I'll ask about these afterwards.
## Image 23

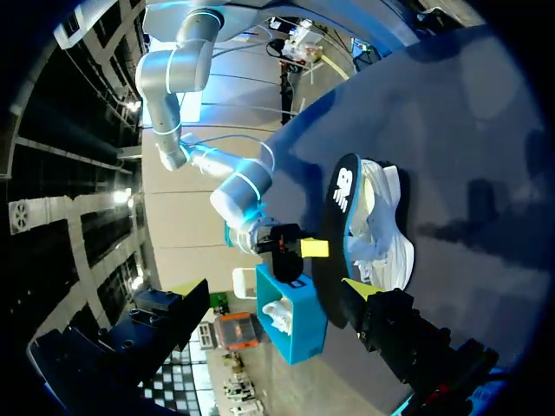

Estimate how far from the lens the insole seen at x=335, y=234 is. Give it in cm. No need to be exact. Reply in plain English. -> About 22 centimetres.
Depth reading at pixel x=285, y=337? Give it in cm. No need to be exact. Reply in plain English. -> Maybe 66 centimetres.
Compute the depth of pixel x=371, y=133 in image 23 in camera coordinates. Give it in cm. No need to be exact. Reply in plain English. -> About 37 centimetres.
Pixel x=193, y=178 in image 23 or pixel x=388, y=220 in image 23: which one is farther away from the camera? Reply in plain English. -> Pixel x=193, y=178 in image 23 is the farther one.
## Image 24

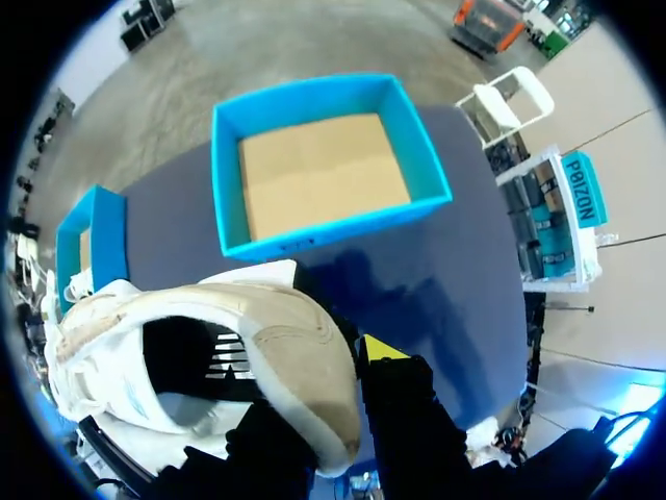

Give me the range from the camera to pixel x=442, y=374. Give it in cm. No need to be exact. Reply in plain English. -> Looks like 44 centimetres.
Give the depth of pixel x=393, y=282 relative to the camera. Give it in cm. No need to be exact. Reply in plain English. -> The depth is 45 centimetres.
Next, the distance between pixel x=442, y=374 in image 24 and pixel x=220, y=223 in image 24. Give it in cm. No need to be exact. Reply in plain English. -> I'd say 56 centimetres.
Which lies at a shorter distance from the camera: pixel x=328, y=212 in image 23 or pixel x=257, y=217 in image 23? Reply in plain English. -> I'd say pixel x=328, y=212 in image 23.
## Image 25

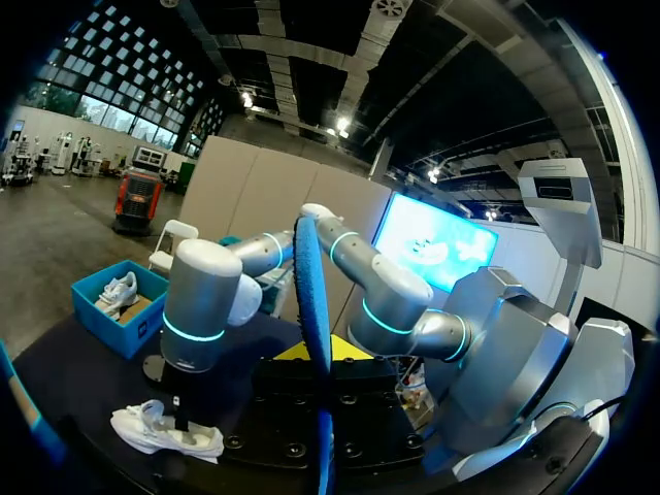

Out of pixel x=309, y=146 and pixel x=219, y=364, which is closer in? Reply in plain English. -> It's pixel x=219, y=364.
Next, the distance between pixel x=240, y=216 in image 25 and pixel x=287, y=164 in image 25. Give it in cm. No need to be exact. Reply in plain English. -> It comes to 80 centimetres.
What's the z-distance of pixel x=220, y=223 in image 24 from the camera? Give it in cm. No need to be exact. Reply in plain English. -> That's 28 centimetres.
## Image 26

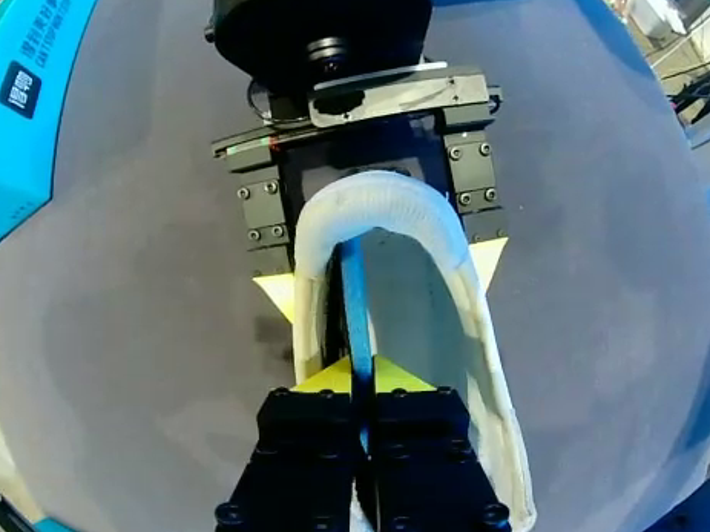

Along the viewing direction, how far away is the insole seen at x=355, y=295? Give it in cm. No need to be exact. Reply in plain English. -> Somewhere near 11 centimetres.
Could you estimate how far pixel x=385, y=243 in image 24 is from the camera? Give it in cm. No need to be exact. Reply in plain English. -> Close to 45 centimetres.
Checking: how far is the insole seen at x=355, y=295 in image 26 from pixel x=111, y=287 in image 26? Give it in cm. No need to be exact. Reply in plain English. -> That's roughly 21 centimetres.
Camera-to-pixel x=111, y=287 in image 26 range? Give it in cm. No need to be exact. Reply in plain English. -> The depth is 20 centimetres.
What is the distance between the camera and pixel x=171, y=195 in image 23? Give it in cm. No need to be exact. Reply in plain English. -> About 203 centimetres from the camera.
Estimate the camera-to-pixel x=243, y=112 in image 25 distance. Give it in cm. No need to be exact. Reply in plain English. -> About 645 centimetres.
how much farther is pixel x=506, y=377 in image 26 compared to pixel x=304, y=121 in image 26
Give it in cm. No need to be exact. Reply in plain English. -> Roughly 5 centimetres farther from the camera.
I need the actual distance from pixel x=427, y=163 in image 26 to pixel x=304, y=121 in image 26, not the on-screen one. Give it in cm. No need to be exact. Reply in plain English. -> Close to 9 centimetres.
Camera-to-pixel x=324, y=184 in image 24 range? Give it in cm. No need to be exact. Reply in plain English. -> Its depth is about 44 centimetres.
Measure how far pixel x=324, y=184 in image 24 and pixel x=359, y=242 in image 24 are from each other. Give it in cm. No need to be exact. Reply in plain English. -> I'd say 14 centimetres.
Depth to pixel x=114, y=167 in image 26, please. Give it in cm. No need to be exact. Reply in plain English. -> It's about 21 centimetres away.
